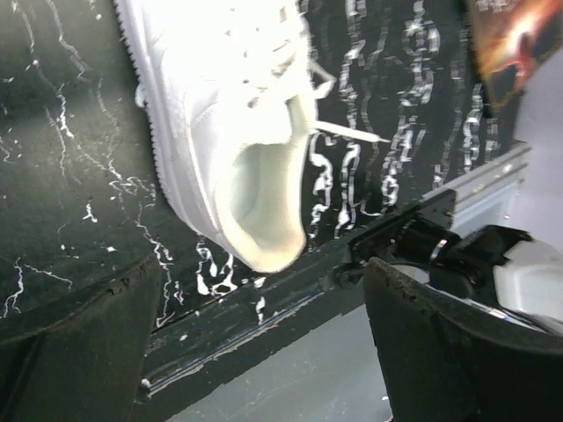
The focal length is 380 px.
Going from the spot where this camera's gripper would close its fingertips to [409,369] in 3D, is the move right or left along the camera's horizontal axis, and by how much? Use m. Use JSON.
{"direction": "right", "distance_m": 0.042}

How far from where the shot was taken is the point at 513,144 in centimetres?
60.7

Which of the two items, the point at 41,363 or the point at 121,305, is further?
the point at 121,305

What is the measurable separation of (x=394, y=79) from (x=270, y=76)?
0.24 meters

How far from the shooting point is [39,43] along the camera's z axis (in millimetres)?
221

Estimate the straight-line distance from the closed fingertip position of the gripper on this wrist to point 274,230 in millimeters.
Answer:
113

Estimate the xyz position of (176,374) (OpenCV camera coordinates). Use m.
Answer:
(-0.108, 0.169, 0.384)

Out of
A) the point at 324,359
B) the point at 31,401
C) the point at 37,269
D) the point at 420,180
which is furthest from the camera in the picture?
the point at 324,359

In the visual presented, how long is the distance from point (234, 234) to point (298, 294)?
228 mm

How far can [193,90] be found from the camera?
0.703 ft

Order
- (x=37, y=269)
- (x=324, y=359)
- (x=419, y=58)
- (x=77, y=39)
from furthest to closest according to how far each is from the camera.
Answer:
(x=324, y=359), (x=419, y=58), (x=37, y=269), (x=77, y=39)

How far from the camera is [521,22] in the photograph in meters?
0.47

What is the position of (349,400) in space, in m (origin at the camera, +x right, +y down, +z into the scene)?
(0.113, 0.314, 0.629)

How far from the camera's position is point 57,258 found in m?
0.27

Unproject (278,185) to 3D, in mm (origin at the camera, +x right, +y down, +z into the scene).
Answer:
(-2, -18, 265)

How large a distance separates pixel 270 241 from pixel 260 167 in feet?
0.18

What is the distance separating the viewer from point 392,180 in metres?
0.47

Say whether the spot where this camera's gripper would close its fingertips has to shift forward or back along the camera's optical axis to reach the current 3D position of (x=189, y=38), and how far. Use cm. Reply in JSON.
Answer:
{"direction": "forward", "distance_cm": 6.3}

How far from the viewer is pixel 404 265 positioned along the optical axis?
0.50 metres

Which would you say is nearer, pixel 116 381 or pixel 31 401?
pixel 31 401

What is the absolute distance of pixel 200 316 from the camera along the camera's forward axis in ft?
1.23

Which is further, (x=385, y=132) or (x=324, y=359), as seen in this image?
(x=324, y=359)

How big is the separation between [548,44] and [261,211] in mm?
498

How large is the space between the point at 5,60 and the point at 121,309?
0.20 metres

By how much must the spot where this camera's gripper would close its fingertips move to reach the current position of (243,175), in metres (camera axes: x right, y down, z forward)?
(-0.021, -0.046, 0.144)

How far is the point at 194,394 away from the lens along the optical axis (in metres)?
0.41

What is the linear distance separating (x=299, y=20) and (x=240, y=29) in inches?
1.34
